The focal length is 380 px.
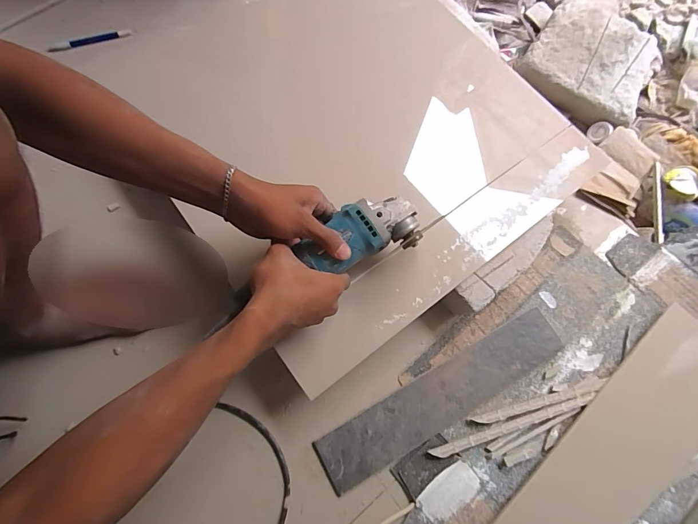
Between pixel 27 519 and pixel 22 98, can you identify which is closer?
pixel 27 519

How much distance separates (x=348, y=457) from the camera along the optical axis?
51.6cm

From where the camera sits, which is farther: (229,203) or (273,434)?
(273,434)

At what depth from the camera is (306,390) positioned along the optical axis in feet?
1.553

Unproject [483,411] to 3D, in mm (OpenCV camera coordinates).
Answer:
(193, 215, 544)

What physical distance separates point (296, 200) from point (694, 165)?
0.807 m

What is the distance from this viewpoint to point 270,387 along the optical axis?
1.780 ft

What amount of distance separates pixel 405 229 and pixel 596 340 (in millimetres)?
375

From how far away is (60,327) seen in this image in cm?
49.5

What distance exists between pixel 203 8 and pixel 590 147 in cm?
77.3

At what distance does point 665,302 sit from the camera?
61.0cm

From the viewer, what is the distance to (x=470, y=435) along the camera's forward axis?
52.9cm

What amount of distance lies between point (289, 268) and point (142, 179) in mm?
183

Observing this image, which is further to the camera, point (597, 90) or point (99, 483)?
point (597, 90)

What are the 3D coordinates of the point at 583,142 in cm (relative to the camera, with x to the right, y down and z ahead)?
(39.0, -20.0, 63.0)

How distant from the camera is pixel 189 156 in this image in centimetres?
39.3

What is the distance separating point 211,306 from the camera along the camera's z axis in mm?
676

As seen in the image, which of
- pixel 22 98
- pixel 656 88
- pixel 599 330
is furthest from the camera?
pixel 656 88

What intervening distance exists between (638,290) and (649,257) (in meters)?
0.065

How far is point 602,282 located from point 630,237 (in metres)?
0.107

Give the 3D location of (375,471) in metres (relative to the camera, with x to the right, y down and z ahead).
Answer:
(0.036, 0.284, 0.512)

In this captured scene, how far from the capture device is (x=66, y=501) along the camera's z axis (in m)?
0.282

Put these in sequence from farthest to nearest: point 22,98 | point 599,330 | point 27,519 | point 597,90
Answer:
point 597,90
point 599,330
point 22,98
point 27,519
